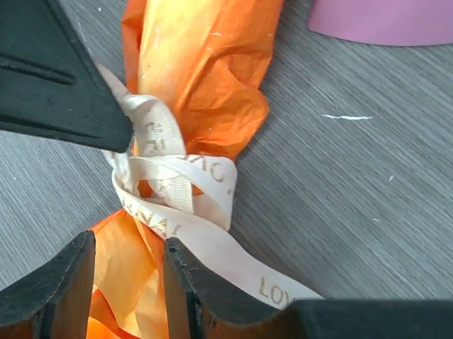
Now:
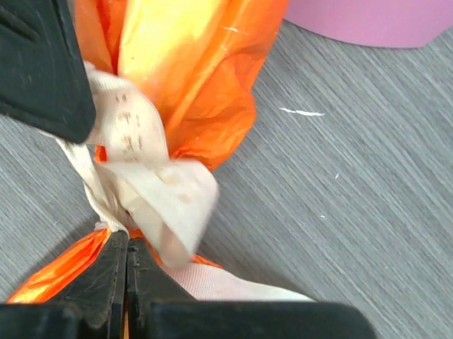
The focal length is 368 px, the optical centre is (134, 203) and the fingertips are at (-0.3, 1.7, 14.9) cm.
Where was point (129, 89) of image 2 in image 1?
[151, 100]
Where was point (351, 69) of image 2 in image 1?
[403, 70]
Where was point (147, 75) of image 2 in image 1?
[160, 78]
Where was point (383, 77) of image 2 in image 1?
[443, 74]
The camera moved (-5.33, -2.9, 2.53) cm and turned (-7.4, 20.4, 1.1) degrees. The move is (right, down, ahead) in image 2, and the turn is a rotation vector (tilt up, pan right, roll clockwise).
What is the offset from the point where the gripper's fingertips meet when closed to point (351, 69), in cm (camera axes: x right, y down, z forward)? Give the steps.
Same point in image 1: (403, 70)
Lens distortion: small
Without the rotation = (403, 70) rotated by (7.4, -20.4, -1.1) degrees = (243, 37)
Parallax in x = 243 - 351 = -108 px
Pixels from centre = 243 - 134 = 109 px
Depth = (focal length × move right - pixels from centre × move ahead) / parallax = (368 × (-5.33) - 109 × 2.53) / (-108) = (-1961.44 - 275.77) / (-108) = -2237.21 / (-108) = 20.7 cm
Right of the camera ≈ 12.4 cm
Down from the camera ≈ -7.6 cm
Offset = (right, down, depth) - fingertips = (12.4, -7.6, 20.7) - (-0.3, 1.7, 14.9) = (12.7, -9.3, 5.8) cm
Is that point where the fingertips would close? no
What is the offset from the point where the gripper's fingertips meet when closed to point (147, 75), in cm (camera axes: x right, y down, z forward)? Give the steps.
Same point in image 1: (160, 78)
Lens distortion: small
Without the rotation = (160, 78) rotated by (7.4, -20.4, -1.1) degrees = (20, 16)
Parallax in x = 20 - 147 = -127 px
Pixels from centre = 20 - 134 = -114 px
Depth = (focal length × move right - pixels from centre × move ahead) / parallax = (368 × (-5.33) - (-114) × 2.53) / (-127) = (-1961.44 - (-288.42)) / (-127) = -1673.02 / (-127) = 13.2 cm
Right of the camera = (x - centre x) × depth / focal length = (147 - 134) × 13.2 / 368 = 0.5 cm
Down from the camera = (y - centre y) × depth / focal length = (75 - 203) × 13.2 / 368 = -4.6 cm
Offset = (right, down, depth) - fingertips = (0.5, -4.6, 13.2) - (-0.3, 1.7, 14.9) = (0.8, -6.3, -1.7) cm
Is that point where the fingertips would close? no
